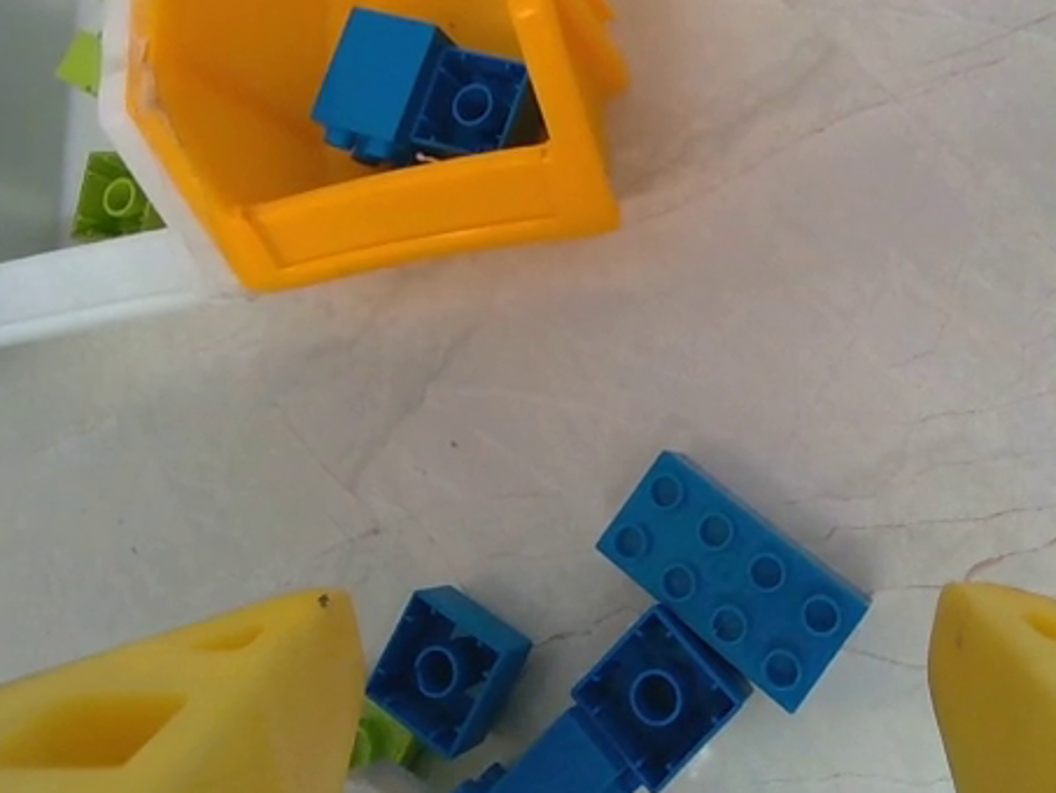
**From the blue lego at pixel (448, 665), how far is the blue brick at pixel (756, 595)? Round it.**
Roughly 9cm.

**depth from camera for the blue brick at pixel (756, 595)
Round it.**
About 23cm from the camera.

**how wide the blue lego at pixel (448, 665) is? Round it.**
It measures about 3cm.

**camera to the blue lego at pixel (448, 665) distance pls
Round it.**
The camera is 25cm from the blue lego at pixel (448, 665).

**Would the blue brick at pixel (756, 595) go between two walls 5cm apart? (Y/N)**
Y

